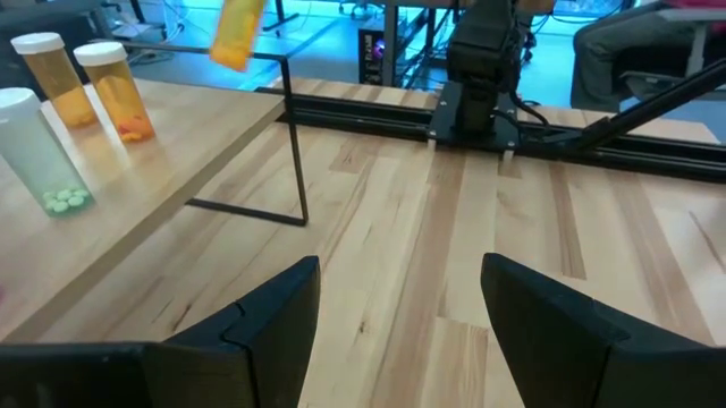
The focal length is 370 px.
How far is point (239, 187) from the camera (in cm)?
46.3
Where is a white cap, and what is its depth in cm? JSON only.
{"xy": [96, 54], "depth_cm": 21.9}
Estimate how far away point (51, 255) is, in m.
0.174
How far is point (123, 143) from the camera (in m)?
0.257
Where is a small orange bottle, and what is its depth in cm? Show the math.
Location: (230, 50)
Opposite edges: (218, 26), (254, 36)
Size in the image = √((254 - 218)² + (36 - 26)²) = 37 px
Physical size ≈ 2.2 cm
Depth = focal length · physical size / size in the image = 370 · 2.2 / 37 = 22.0 cm
